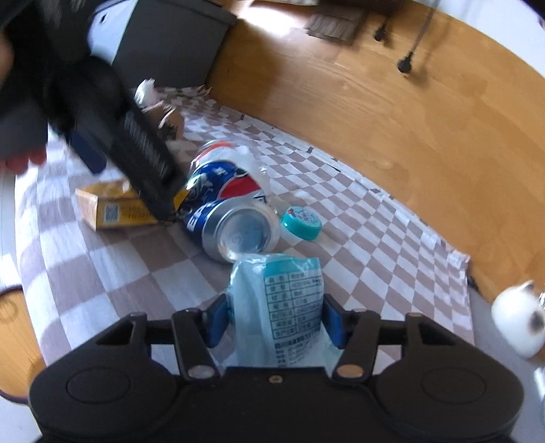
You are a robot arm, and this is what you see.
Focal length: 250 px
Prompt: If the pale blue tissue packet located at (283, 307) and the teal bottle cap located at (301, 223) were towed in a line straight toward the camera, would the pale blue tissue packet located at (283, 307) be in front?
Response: yes

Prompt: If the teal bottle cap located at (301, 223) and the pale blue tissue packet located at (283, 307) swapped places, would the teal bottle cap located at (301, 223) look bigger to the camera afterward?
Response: yes

